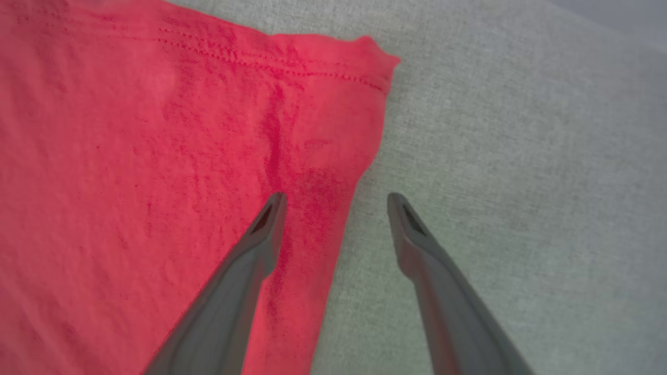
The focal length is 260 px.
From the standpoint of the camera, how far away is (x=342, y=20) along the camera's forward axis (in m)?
0.132

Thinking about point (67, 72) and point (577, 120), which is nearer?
point (67, 72)

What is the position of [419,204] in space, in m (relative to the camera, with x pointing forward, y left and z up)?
(0.133, -0.045, -0.010)

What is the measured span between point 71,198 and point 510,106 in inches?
9.24

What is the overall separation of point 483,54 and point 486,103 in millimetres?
28

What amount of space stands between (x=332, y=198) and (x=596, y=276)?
167 mm

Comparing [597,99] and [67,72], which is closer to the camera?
[67,72]

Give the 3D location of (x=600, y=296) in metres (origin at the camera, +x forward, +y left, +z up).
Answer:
(0.148, -0.164, -0.069)

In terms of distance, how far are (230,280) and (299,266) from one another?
0.066 meters

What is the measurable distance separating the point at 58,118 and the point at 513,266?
251 mm

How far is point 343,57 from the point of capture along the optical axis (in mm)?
123

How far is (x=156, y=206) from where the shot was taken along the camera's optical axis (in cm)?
12.7

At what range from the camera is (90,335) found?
0.124m

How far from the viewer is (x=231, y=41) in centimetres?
12.3

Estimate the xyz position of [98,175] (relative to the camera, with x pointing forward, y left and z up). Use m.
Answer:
(0.123, 0.117, 0.004)

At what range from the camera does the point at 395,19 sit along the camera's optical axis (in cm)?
13.4

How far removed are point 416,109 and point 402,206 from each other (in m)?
0.062

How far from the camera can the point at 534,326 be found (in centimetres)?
14.6

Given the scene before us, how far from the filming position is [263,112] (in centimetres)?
12.4

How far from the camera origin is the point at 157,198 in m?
0.127
